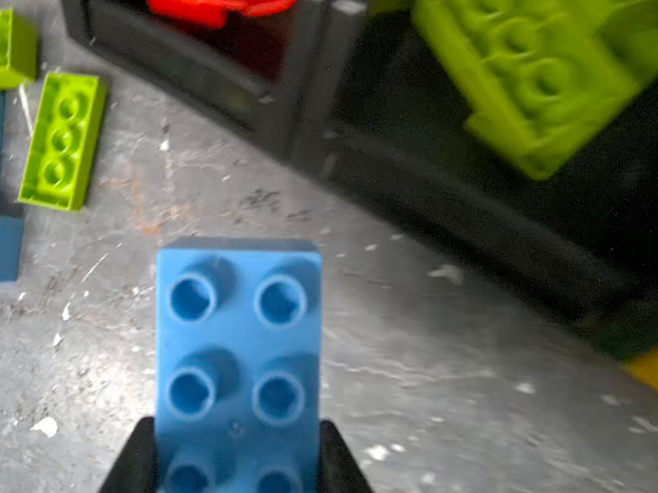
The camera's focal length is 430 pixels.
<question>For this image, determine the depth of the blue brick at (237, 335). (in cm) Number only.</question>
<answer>7.4</answer>
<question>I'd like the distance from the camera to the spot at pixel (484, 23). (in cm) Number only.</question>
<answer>15.2</answer>
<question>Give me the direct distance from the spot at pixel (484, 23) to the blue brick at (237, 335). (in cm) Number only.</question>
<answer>13.4</answer>
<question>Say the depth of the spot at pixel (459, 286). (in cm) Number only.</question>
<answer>18.9</answer>
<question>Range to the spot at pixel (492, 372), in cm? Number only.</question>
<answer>18.7</answer>
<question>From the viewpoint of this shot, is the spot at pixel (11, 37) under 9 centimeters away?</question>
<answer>Nope</answer>
